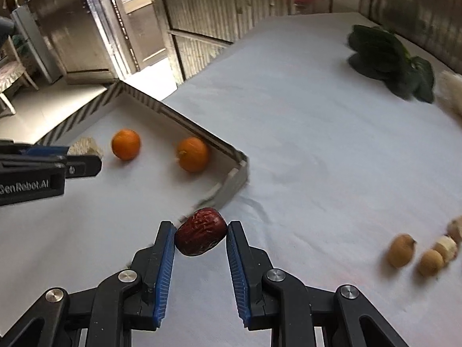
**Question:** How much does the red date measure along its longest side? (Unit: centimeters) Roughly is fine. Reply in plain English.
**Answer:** Best guess, 3cm.

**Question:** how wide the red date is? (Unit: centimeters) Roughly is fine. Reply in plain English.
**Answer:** About 2cm across.

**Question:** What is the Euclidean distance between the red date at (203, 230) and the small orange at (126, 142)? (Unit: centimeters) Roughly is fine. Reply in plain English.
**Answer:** It comes to 17cm.

